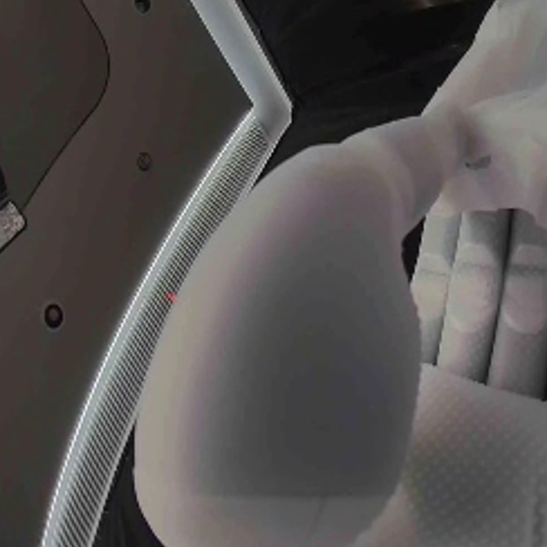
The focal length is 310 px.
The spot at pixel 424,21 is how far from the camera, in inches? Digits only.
32.6
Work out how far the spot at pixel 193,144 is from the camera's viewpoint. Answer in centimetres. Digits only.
129.2
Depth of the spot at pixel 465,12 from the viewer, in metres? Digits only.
0.715
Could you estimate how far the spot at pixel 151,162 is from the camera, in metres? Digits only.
1.200
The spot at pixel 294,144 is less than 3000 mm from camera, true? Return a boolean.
True
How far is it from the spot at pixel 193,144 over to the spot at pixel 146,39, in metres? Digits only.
0.418
